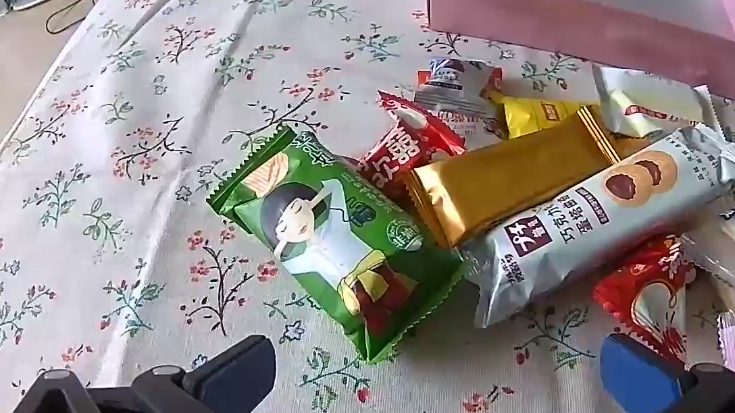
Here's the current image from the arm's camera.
Give a pixel on the green packet, and its distance along the optical axis in cm. Not visible? Then just say N/A.

(334, 250), 18.5 cm

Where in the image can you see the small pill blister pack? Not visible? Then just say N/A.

N/A

Quick one: depth of the silver biscuit pack at (604, 223)? Not visible? Then just say N/A.

About 19.5 cm.

Where in the image can you see a gold bar wrapper? Not visible? Then just say N/A.

(509, 182)

